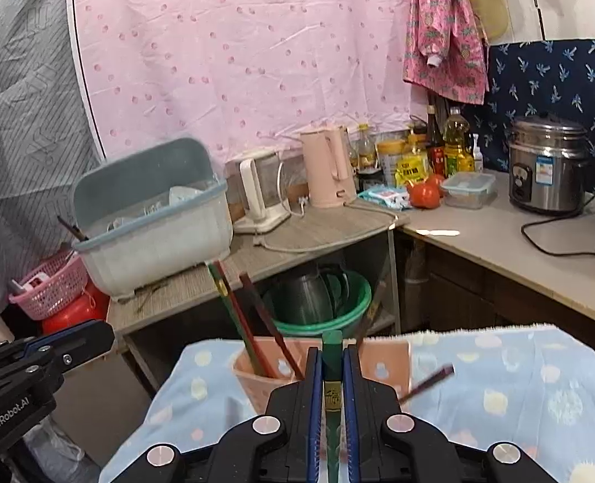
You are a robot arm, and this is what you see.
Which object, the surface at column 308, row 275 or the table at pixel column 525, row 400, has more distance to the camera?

The surface at column 308, row 275 is farther.

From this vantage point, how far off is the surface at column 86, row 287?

Approximately 825 millimetres.

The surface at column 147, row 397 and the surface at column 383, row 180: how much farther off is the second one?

377 millimetres more distance.

